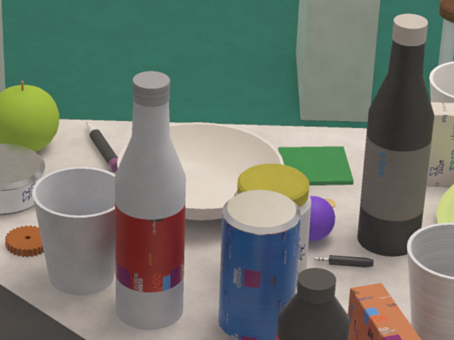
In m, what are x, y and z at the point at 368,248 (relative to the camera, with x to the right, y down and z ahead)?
(0.134, 0.074, 1.501)

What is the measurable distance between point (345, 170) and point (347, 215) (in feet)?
0.254

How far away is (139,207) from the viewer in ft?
4.336

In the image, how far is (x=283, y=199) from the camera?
4.419 feet

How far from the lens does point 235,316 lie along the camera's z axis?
4.459 ft

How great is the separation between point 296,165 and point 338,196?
64 millimetres

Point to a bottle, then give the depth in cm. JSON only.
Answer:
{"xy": [150, 213], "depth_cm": 132.3}

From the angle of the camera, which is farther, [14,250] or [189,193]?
[189,193]

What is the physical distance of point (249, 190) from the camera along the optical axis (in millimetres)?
1401

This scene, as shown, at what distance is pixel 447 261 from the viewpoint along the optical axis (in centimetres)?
138.5

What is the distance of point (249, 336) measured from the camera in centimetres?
136.3

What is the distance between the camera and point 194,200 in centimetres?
156.0

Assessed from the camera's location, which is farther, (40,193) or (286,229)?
(40,193)

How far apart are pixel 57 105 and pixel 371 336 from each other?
2.411 meters

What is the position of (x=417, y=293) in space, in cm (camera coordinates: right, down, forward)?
(16.0, 10.4, 133.6)

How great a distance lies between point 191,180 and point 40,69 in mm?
2239

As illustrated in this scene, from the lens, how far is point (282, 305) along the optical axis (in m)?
1.355

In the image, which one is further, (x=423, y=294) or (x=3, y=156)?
(x=3, y=156)
